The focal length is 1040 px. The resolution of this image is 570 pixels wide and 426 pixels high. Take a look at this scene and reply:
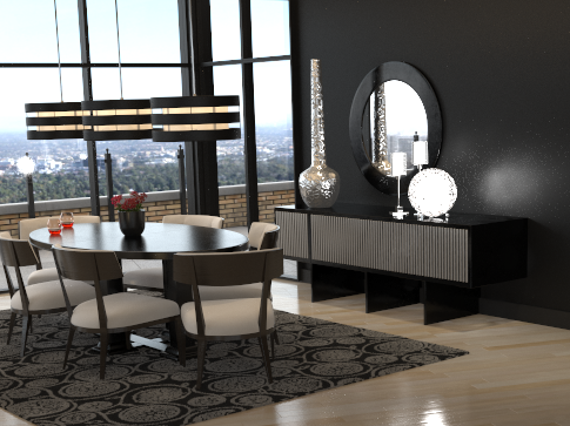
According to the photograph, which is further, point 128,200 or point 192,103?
point 128,200

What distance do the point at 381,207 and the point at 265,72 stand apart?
2.00 meters

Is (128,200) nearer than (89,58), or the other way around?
(128,200)

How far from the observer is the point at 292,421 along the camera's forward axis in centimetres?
528

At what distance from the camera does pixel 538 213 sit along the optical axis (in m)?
7.36

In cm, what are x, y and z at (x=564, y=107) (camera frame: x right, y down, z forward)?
(191, -72, 712)

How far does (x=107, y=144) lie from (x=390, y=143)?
9.90 ft

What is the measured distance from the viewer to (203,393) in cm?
581

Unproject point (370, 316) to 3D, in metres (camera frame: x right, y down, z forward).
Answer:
(0.66, 0.79, 7.91)

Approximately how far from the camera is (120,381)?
20.1ft

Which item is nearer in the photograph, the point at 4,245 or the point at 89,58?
the point at 4,245

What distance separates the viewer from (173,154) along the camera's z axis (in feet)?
34.5

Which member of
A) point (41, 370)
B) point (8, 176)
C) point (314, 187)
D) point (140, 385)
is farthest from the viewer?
point (8, 176)

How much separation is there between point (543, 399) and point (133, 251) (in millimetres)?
2548

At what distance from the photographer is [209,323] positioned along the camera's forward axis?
19.5 feet

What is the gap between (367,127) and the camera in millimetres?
8694

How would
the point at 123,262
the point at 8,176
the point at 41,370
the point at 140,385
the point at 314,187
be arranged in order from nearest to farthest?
the point at 140,385, the point at 41,370, the point at 314,187, the point at 8,176, the point at 123,262

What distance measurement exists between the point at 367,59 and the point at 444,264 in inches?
85.3

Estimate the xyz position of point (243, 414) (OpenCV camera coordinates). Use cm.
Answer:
(-22, 107, 543)

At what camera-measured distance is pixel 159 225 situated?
7.63 meters

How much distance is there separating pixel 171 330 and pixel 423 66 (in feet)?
9.81

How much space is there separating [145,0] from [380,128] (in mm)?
3018

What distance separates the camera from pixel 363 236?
7.95 m
